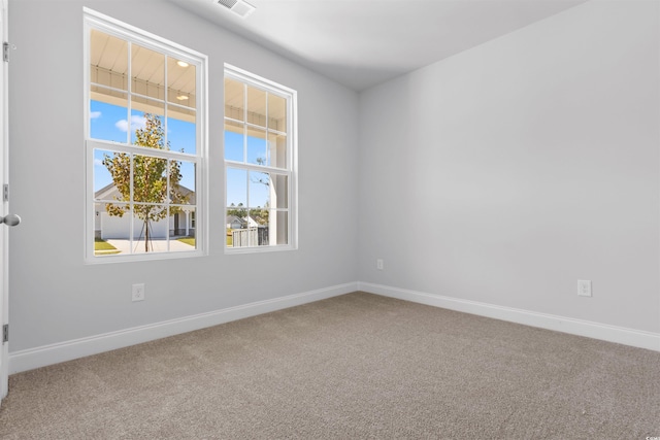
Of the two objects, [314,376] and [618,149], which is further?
[618,149]

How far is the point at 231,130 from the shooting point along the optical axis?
3307 millimetres

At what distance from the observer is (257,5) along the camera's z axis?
275 centimetres

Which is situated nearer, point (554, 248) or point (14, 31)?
point (14, 31)

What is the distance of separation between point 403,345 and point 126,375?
1821 millimetres

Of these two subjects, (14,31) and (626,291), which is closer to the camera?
(14,31)

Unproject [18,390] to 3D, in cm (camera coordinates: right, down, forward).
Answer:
(-167, 91, 183)

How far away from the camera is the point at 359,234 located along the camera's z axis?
14.8 feet

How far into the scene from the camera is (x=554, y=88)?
291 cm

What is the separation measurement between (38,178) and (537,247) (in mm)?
3802

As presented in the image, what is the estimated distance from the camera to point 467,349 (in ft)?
7.98

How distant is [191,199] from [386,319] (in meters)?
2.07

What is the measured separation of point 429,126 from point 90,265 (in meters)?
3.39

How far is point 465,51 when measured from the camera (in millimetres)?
3480

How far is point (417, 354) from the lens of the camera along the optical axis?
2.34 meters

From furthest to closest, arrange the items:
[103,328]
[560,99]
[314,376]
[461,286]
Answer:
[461,286] > [560,99] > [103,328] > [314,376]

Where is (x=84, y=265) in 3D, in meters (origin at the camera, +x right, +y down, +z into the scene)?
(-1.67, 0.31, 2.31)

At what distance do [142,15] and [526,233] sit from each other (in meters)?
3.65

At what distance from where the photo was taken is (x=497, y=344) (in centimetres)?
253

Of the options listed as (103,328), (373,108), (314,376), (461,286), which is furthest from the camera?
(373,108)

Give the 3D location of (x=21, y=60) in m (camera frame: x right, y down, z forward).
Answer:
(-1.89, -0.98, 2.08)

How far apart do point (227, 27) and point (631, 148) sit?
11.3ft

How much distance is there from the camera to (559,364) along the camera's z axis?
7.16 feet
